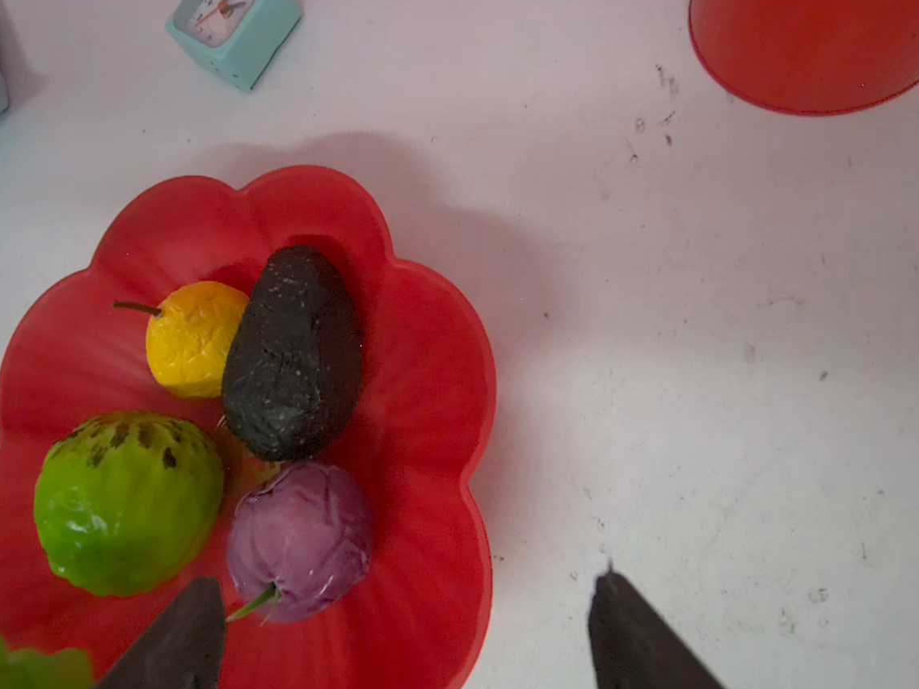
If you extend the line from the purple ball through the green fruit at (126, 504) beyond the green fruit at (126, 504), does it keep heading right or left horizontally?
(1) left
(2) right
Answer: 1
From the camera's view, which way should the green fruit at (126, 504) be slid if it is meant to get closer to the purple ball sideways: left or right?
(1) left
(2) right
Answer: 2
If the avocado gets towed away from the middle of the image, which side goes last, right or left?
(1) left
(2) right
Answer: 2
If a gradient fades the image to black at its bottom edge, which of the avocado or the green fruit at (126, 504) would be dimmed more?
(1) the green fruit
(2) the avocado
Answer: 1
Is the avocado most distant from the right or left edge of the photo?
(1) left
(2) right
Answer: 2
